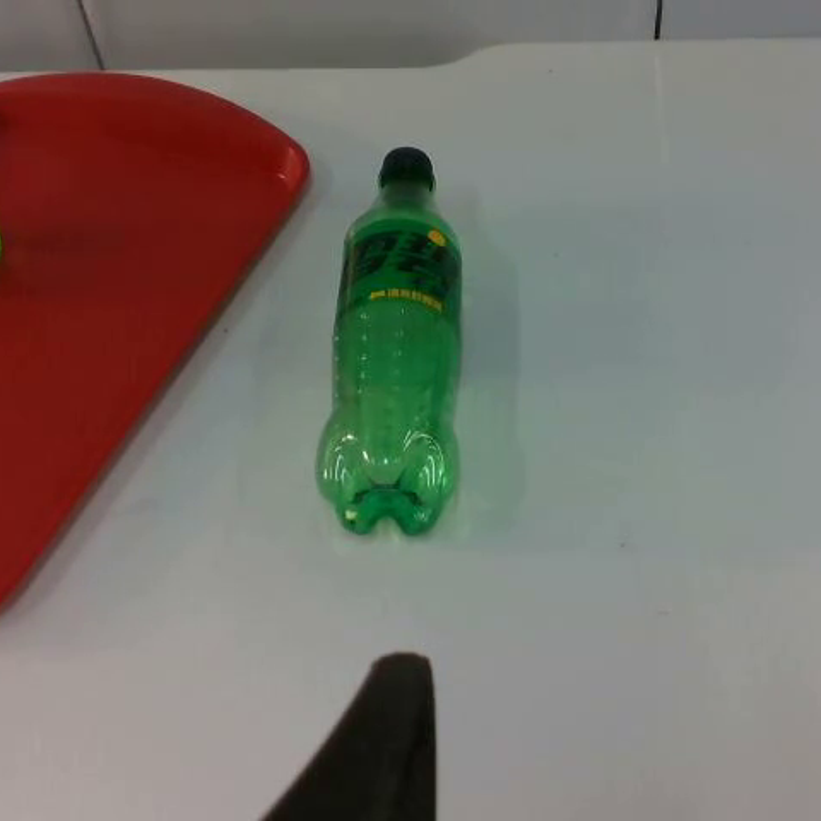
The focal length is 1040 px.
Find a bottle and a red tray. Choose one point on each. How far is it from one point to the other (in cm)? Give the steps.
Bottle: at (387, 454), depth ~ 44.1 cm
Red tray: at (135, 192), depth ~ 63.4 cm
Gap in the image plane ~ 22.9 cm
Depth gap = 63.4 - 44.1 = 19.3 cm
Straight-line distance = sqrt(gap in the image plane**2 + depth gap**2) = sqrt(22.9**2 + 19.3**2) = 29.9 cm
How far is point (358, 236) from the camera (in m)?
0.523
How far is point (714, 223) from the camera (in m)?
0.600
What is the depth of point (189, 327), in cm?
55.3
